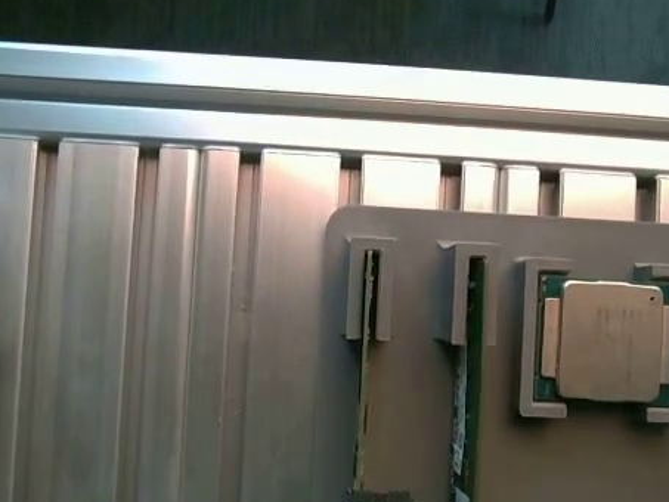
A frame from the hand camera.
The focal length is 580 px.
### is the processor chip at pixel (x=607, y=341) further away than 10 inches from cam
no

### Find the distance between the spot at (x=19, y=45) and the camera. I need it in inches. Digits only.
9.3

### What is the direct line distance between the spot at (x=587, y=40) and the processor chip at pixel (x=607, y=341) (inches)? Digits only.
42.8

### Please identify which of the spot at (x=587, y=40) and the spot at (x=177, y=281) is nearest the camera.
spot at (x=177, y=281)

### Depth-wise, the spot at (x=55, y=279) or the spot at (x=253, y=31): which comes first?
spot at (x=55, y=279)

